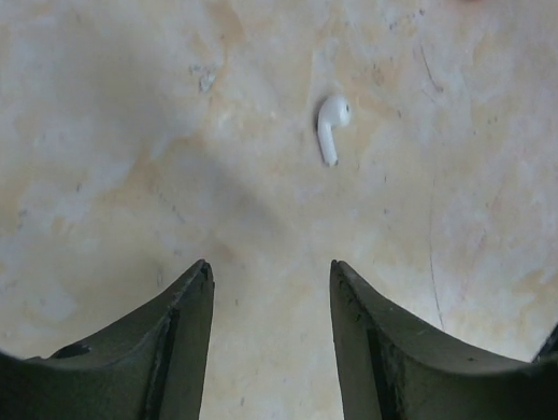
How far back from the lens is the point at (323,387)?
approx. 0.212 metres
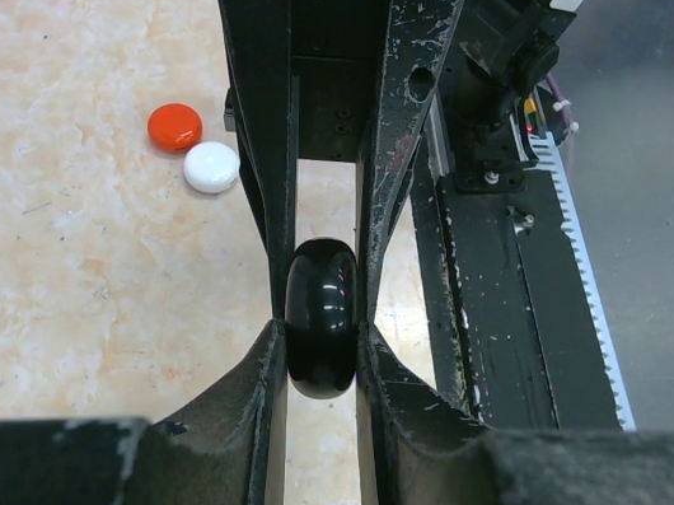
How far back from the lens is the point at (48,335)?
approx. 0.371 metres
